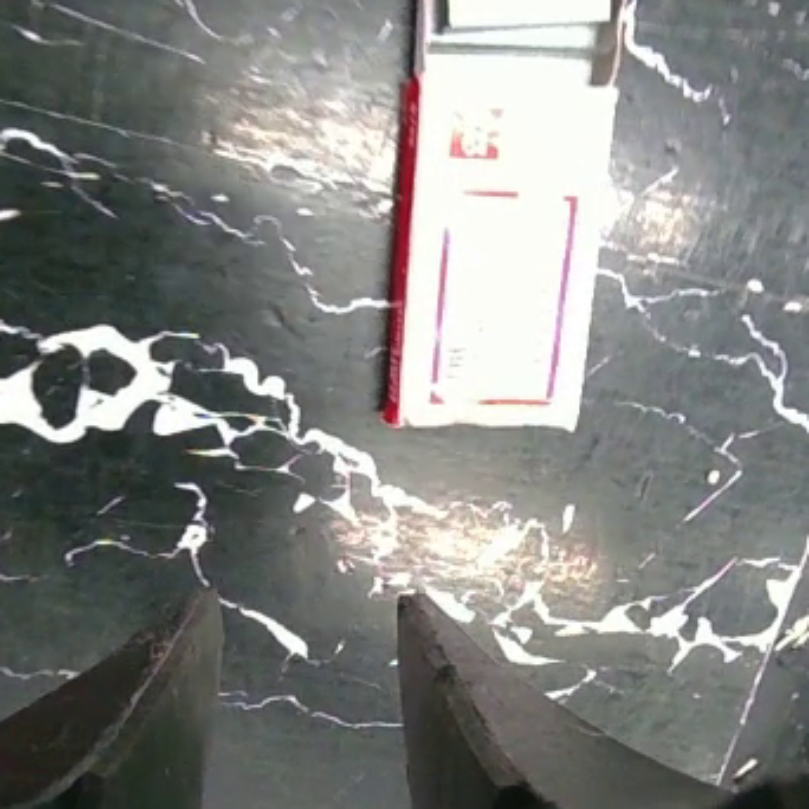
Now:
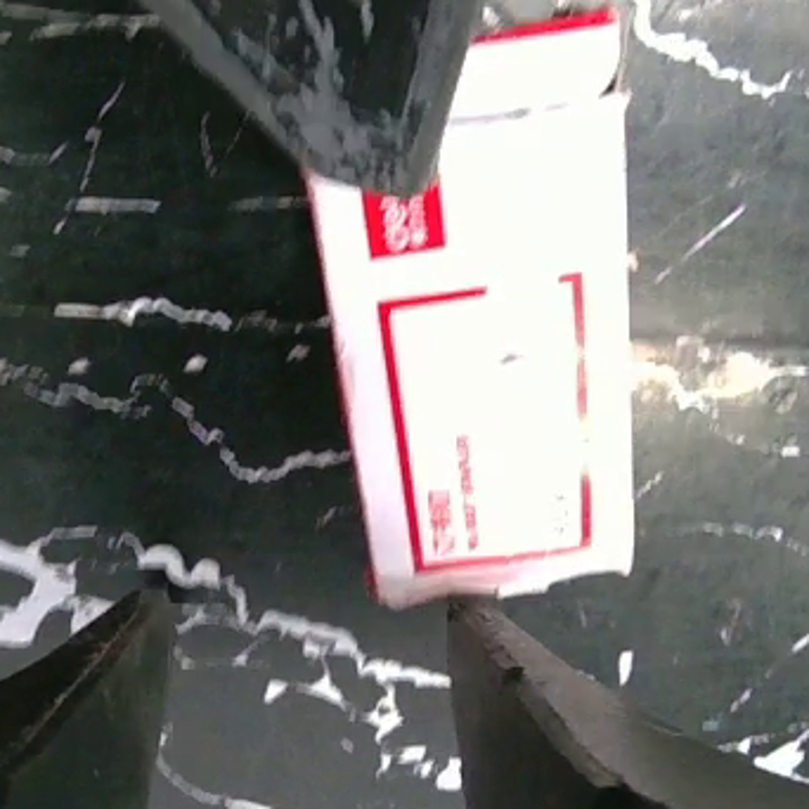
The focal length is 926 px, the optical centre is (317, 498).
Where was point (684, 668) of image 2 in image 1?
[610, 525]
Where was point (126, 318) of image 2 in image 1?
[266, 166]
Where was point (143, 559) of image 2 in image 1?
[227, 367]
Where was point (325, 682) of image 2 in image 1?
[344, 499]
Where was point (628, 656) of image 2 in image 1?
[571, 508]
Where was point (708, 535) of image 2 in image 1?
[636, 412]
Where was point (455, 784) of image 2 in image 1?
hidden
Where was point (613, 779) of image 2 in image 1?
on the gripper
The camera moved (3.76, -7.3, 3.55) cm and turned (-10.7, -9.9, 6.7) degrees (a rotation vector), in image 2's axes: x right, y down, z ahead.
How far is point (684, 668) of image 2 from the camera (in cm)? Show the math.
Match in image 1: (610, 525)
Lens distortion: small
Without the rotation = (610, 525) rotated by (10.7, 9.9, -6.7) degrees = (796, 298)
Parallax in y = 298 − 668 = -370 px
Pixels from centre = 298 − 498 = -200 px
Depth = (focal length × move down − pixels from centre × move ahead) / parallax = (926 × (-7.3) − (-200) × 3.55) / (-370) = (-6759.8 − (-710)) / (-370) = -6049.8 / (-370) = 16.4 cm
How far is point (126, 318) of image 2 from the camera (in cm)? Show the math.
Match in image 1: (266, 166)
Lens distortion: small
Without the rotation = (266, 166) rotated by (10.7, 9.9, -6.7) degrees = (376, -47)
Parallax in y = -47 − 318 = -365 px
Pixels from centre = -47 − 498 = -545 px
Depth = (focal length × move down − pixels from centre × move ahead) / parallax = (926 × (-7.3) − (-545) × 3.55) / (-365) = (-6759.8 − (-1934.75)) / (-365) = -4825.05 / (-365) = 13.2 cm
